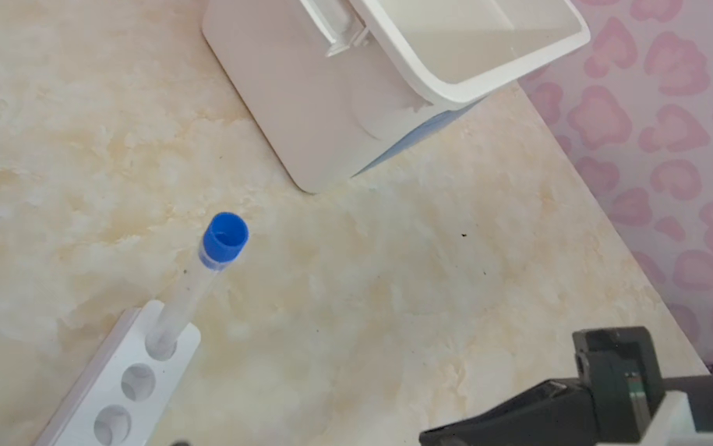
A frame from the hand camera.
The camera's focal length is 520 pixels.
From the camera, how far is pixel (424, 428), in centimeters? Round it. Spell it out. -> Forty-three centimetres
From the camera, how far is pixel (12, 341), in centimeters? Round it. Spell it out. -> Twenty-eight centimetres
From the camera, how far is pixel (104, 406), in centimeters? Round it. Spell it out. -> Twenty-five centimetres
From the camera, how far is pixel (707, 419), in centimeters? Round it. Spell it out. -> Twenty-three centimetres
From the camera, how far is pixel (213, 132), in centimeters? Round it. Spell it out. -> Forty-two centimetres
